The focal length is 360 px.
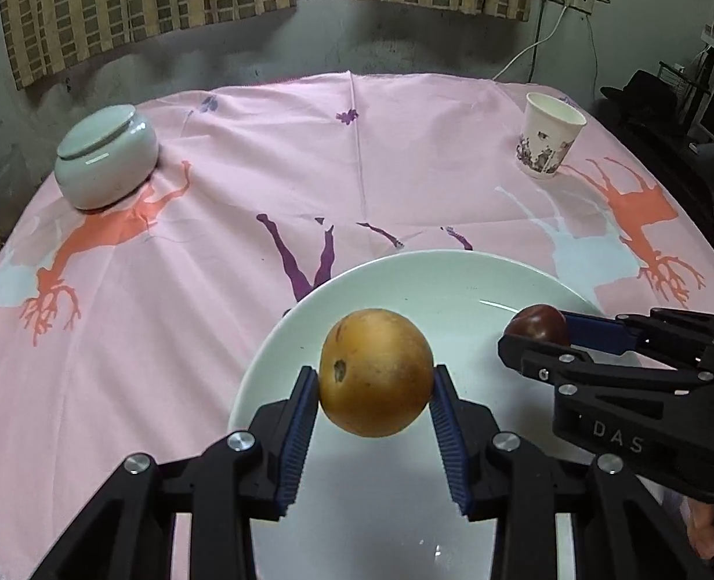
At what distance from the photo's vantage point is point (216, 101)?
1.498ft

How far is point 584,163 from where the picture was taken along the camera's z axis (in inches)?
14.52

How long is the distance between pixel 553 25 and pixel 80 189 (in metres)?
1.25

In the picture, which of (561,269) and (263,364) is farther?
(561,269)

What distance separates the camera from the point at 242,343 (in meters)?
0.23

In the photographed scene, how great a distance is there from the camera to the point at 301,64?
2.817ft

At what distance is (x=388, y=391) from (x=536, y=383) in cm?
15.1

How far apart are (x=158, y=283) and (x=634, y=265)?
428 millimetres

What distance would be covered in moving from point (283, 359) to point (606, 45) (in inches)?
54.43

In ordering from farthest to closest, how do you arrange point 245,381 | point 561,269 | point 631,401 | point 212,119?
point 212,119, point 561,269, point 245,381, point 631,401

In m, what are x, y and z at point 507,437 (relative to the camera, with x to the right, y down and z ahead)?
(0.036, 0.036, 0.075)

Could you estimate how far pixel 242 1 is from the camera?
613 millimetres

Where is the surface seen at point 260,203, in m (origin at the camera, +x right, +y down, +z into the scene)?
(-0.088, -0.078, 0.310)

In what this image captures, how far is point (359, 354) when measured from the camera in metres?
0.11

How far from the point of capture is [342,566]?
143 mm

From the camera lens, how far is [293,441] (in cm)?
8.3

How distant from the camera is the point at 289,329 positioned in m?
0.20

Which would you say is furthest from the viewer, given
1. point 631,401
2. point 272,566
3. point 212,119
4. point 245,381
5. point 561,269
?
point 212,119

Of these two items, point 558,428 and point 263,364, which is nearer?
point 558,428

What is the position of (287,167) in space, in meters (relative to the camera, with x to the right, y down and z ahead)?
(-0.073, -0.127, 0.352)

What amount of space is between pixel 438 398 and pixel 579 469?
4.9 cm

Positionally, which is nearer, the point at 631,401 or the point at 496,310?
the point at 631,401

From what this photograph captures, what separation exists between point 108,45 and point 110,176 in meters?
0.79
